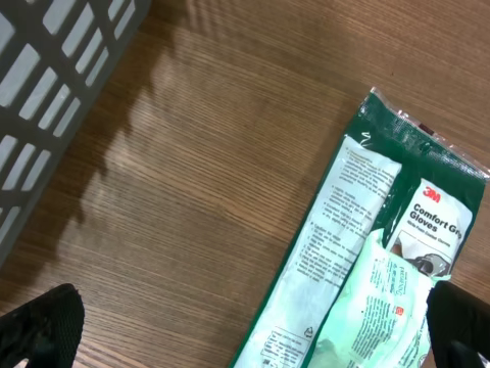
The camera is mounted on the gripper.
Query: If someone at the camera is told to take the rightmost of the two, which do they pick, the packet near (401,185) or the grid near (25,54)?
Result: The packet
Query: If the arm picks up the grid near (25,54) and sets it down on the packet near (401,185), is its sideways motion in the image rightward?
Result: Yes
